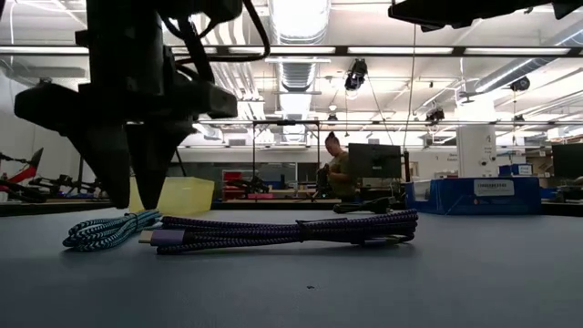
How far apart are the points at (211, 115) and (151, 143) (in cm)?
5.7
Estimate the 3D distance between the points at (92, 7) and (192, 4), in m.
0.080
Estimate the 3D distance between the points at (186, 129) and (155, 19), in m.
0.096
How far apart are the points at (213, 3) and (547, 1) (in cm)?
39.8
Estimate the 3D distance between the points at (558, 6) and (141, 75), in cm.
48.3
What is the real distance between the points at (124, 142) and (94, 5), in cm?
11.2
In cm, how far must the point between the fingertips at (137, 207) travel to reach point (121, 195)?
1.7
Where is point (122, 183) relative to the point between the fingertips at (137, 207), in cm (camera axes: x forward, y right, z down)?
0.2, -1.4, -2.1
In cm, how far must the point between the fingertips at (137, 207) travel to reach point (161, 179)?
3.3
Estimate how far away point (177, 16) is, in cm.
24.2
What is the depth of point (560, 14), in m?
0.365
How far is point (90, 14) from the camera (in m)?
0.231
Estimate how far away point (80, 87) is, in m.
0.235
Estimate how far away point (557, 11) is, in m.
0.369
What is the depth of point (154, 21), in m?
0.249
